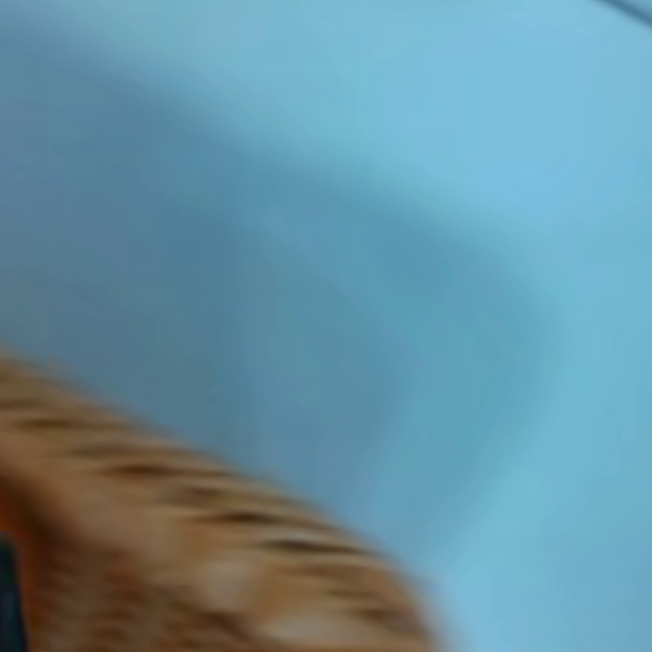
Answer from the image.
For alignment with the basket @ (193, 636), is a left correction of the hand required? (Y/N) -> Y
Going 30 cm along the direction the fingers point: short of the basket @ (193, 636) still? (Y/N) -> N
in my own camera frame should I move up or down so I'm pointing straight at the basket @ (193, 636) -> Move the hand down.
